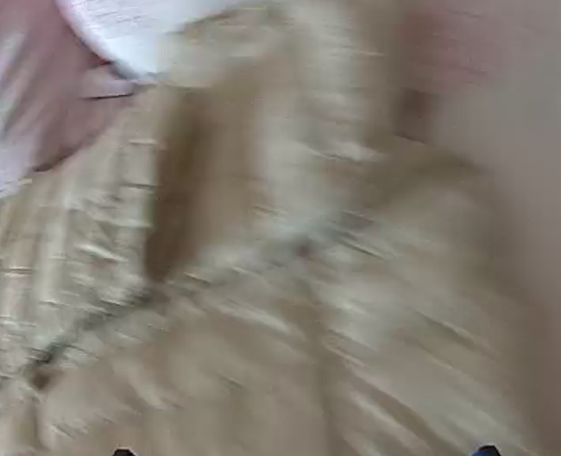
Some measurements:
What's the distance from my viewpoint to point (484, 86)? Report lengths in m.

0.252 meters.

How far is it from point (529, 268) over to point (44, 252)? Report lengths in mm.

281 millimeters.

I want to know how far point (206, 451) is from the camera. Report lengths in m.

0.182 meters.

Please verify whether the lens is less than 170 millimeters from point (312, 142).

No.

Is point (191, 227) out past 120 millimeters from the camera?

Yes.

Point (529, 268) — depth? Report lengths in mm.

178 millimeters.

